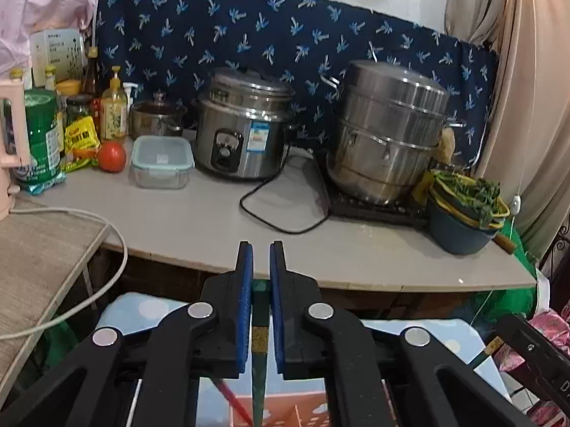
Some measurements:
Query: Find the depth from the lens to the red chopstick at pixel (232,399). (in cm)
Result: I'd estimate 19.2 cm.
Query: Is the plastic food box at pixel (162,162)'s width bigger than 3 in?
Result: yes
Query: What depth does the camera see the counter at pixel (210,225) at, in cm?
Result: About 61.3 cm from the camera.
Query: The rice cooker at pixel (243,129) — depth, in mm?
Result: Somewhere near 727 mm.
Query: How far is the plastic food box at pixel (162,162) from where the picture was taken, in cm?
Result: 67.8 cm, roughly.
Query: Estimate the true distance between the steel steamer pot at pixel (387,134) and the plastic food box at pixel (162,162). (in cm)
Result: Approximately 50.7 cm.
